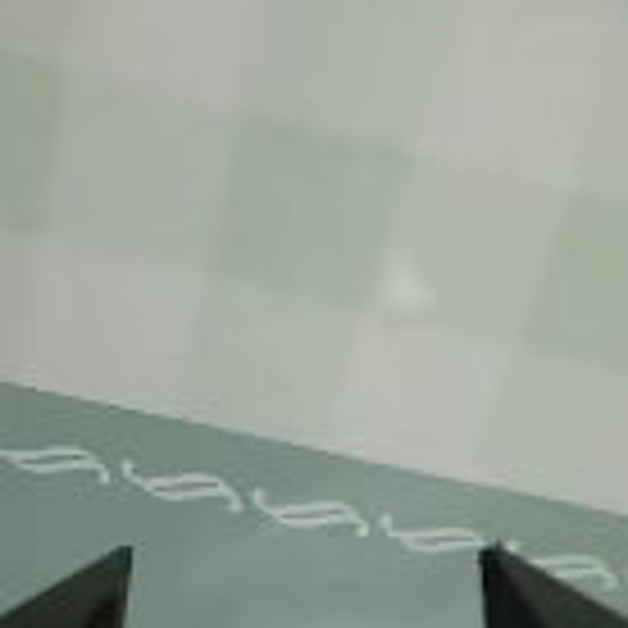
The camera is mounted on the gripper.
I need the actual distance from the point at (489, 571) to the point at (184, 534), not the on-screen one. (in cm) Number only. 12.2
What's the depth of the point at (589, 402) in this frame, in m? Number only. 0.275
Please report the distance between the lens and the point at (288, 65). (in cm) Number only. 24.3
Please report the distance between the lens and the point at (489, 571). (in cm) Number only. 18.5
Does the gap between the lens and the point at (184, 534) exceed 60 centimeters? No
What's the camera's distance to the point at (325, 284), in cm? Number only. 26.2
